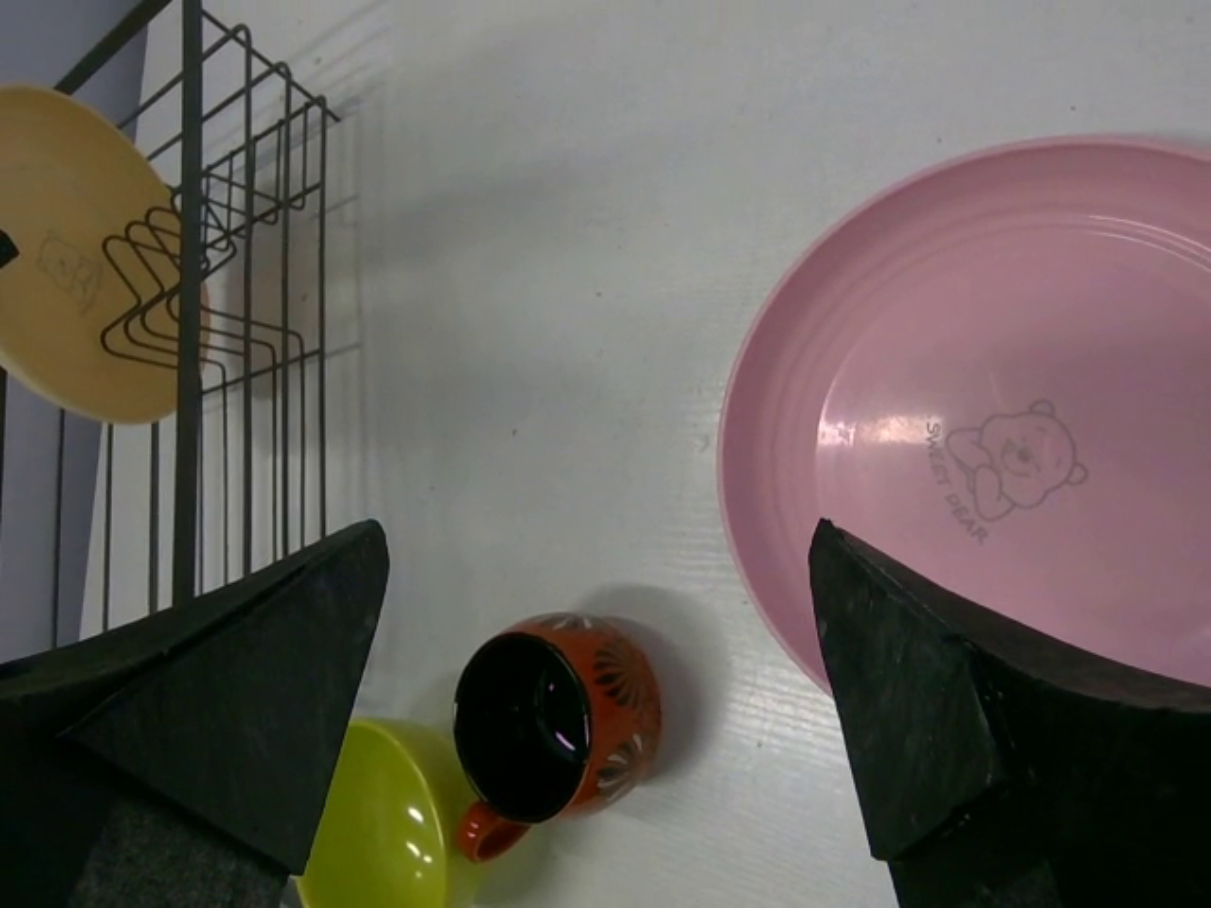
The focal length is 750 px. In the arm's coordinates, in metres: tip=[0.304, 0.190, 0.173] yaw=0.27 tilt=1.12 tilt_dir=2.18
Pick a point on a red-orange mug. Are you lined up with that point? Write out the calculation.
Red-orange mug: at (559, 715)
Going straight down, the gripper lands at: (860, 546)
Error right in the picture ≈ -0.134 m
Error up in the picture ≈ -0.075 m
Picture right, in the arm's axes = (cos(yaw), sin(yaw)) = (cos(0.27), sin(0.27)) = (0.964, 0.267)
Picture up, in the arm's axes = (-sin(yaw), cos(yaw)) = (-0.267, 0.964)
Move = error right × picture right + error up × picture up = -0.134 × (0.964, 0.267) + (-0.075) × (-0.267, 0.964) = (-0.109, -0.108) m
Target = tip + move = (0.304, 0.190) + (-0.109, -0.108) = (0.195, 0.082) m
Length of the move = √((-0.109)² + (-0.108)²) = 0.153 m
Lined up (within 0.02 m)? 0.153 ≥ 0.02, so no
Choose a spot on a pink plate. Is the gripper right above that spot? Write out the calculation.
Pink plate: at (984, 436)
Going straight down, the gripper lands at: (860, 546)
Error right in the picture ≈ 0.047 m
Error up in the picture ≈ 0.037 m
Picture right, in the arm's axes = (cos(yaw), sin(yaw)) = (cos(0.27), sin(0.27)) = (0.964, 0.267)
Picture up, in the arm's axes = (-sin(yaw), cos(yaw)) = (-0.267, 0.964)
Move = error right × picture right + error up × picture up = 0.047 × (0.964, 0.267) + 0.037 × (-0.267, 0.964) = (0.035, 0.048) m
Target = tip + move = (0.304, 0.190) + (0.035, 0.048) = (0.339, 0.238) m
Length of the move = √(0.035² + 0.048²) = 0.059 m
Lined up (within 0.02 m)? 0.059 ≥ 0.02, so no
